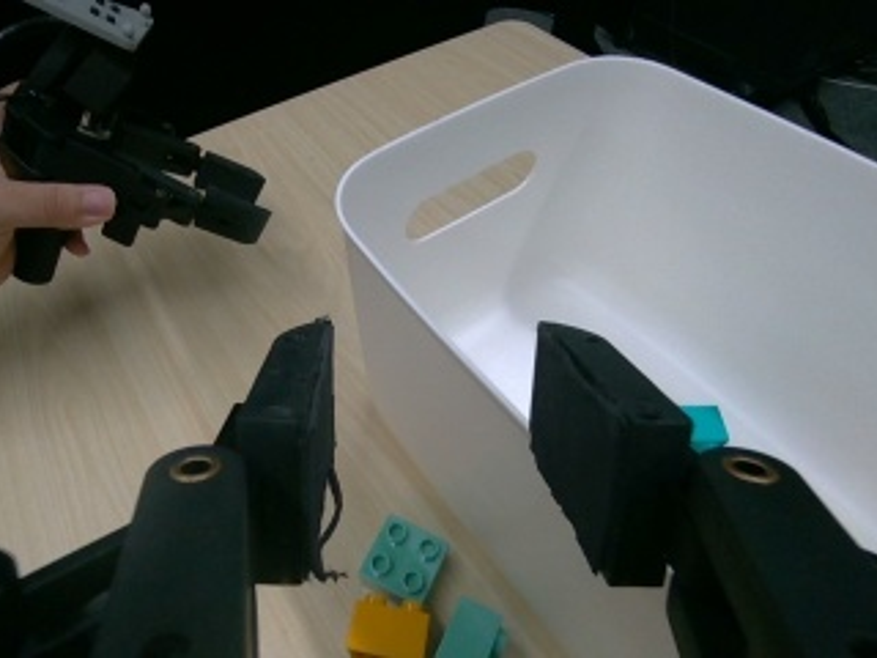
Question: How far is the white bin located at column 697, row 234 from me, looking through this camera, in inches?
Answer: 11.7 in.

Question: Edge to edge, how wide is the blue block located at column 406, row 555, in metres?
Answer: 0.030 m.

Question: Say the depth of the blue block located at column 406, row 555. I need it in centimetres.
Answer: 26.8 cm.

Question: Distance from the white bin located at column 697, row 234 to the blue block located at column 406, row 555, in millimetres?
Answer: 212 mm.

